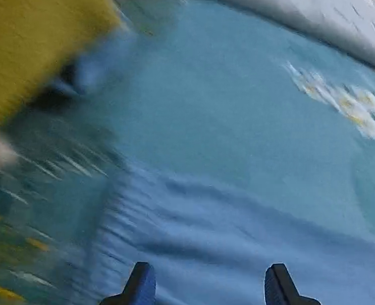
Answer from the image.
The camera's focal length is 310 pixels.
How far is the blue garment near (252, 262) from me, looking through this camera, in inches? ~8.3 in
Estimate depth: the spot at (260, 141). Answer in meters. ~0.314 m
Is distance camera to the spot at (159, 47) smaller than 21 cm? No
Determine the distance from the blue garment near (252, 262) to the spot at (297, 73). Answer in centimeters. ~33.8 cm
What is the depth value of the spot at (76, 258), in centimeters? ~18.2 cm
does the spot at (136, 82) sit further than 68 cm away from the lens No
